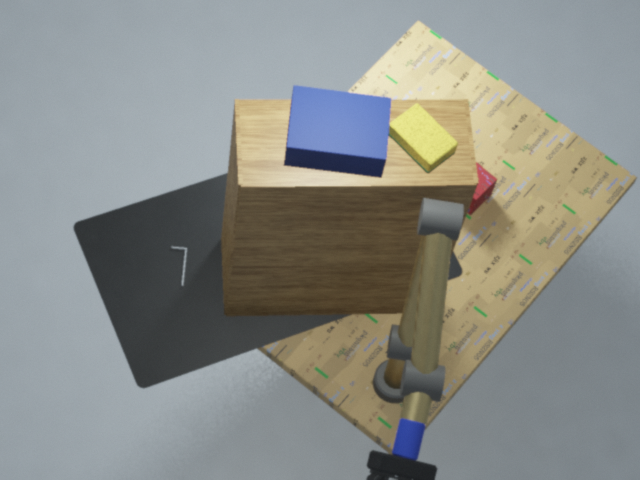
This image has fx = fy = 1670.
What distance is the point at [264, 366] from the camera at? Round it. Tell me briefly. The point at [264, 366] sits 4.0 m from the camera.
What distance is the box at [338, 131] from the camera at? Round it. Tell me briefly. The box at [338, 131] sits 2.8 m from the camera.
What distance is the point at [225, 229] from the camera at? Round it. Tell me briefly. The point at [225, 229] sits 3.2 m from the camera.
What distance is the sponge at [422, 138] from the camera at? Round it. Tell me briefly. The sponge at [422, 138] sits 2.8 m from the camera.
